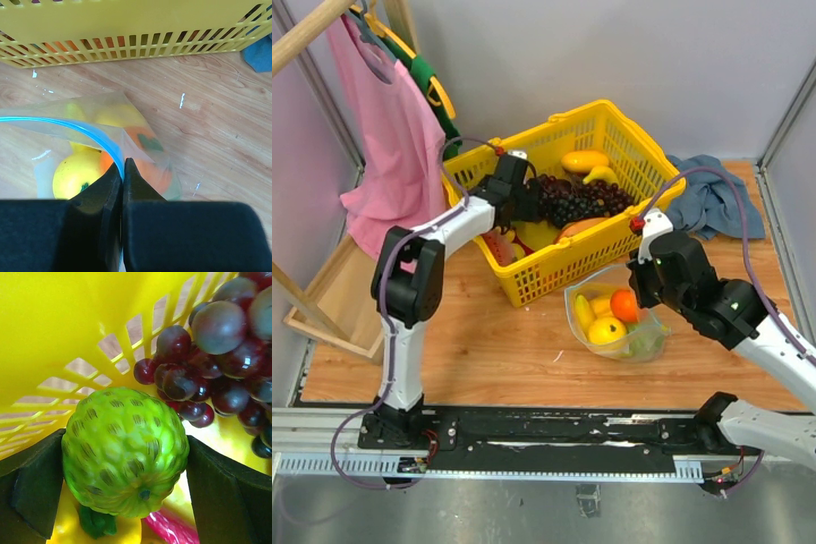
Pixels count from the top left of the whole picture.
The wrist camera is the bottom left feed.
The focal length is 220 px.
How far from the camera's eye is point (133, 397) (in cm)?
11.4

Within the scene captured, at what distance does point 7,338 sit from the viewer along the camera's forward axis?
62 mm

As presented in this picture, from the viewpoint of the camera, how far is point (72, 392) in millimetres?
136

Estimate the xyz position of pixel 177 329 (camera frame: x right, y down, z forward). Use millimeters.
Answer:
(23, -44, 125)

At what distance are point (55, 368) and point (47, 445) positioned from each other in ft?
0.136

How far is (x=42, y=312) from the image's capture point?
0.061 metres

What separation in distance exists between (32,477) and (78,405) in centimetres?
4.7

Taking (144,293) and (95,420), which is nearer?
(144,293)

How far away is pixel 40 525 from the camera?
0.097m

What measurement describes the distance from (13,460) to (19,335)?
0.053 m

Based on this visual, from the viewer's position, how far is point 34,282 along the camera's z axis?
5.1 centimetres

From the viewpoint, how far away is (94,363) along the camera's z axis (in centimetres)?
11.5

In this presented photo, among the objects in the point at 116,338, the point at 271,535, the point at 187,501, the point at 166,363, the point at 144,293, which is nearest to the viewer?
the point at 271,535

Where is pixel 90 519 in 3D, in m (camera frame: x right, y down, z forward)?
(-0.027, 0.066, 0.128)

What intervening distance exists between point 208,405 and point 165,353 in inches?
2.31

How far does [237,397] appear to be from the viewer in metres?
0.125

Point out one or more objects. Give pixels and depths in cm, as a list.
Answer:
- bumpy green fruit (124, 448): 9.9 cm

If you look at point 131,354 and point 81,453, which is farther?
point 131,354
